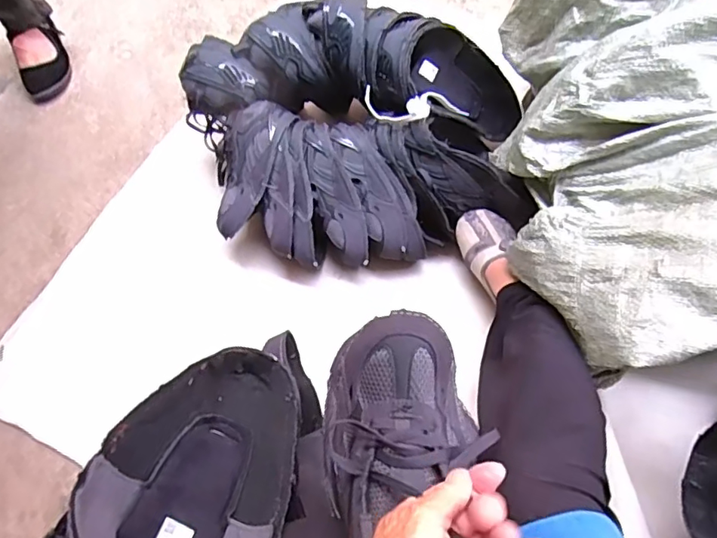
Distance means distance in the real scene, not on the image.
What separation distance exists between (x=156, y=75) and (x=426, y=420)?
1014mm

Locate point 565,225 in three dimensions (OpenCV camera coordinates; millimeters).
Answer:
(252, -52, 647)

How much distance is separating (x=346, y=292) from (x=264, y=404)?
353 mm

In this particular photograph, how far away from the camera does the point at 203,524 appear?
0.466 metres

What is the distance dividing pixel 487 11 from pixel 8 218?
1028mm

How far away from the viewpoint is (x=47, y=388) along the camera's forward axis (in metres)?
0.873

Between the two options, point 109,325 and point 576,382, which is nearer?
point 576,382

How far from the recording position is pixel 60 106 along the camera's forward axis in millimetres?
1098

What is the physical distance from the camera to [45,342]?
888mm

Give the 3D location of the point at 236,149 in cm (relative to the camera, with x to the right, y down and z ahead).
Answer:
(-18.7, -18.5, 83.1)

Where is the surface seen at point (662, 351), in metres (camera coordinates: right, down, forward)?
(0.297, 0.080, 0.519)

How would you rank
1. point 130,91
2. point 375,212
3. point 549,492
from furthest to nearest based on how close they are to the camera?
point 130,91 > point 375,212 > point 549,492

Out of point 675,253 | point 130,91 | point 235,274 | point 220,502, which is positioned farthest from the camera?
point 130,91

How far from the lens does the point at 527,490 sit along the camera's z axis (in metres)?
0.379

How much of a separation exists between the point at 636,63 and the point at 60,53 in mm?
1121

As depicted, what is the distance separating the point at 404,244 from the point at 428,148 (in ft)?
0.469

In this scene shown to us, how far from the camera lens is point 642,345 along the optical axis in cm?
52.8

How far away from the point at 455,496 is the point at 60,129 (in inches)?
41.72

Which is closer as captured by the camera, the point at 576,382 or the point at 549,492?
the point at 549,492

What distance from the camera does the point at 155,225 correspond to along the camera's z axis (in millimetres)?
940

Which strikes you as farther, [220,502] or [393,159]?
[393,159]

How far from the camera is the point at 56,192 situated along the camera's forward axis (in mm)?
1006

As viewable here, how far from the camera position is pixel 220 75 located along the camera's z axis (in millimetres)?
814
